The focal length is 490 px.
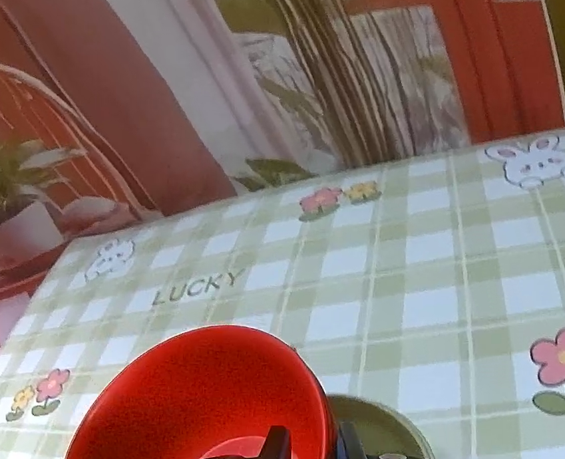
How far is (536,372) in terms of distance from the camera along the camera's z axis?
9.23 inches

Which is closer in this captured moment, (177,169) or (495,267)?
(495,267)

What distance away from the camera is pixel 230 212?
53.0 centimetres

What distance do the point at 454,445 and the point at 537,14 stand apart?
1.278 feet

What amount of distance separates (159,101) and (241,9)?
0.14 metres

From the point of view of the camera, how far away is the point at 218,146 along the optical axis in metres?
0.57

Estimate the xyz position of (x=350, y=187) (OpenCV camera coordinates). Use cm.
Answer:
(6.4, -4.1, 47.4)

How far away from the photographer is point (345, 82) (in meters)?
0.50

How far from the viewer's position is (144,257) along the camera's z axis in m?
0.53

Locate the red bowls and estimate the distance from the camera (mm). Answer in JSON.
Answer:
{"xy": [199, 387], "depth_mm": 185}

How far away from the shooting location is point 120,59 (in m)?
0.50

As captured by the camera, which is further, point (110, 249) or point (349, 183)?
point (110, 249)

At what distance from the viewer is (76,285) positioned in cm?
55.1

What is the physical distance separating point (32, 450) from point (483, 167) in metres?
0.46

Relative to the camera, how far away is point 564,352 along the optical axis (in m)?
0.23

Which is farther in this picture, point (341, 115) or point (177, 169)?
point (177, 169)

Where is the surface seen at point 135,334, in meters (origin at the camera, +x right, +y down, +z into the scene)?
(-0.130, 0.089, 0.417)

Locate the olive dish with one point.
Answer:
(375, 420)
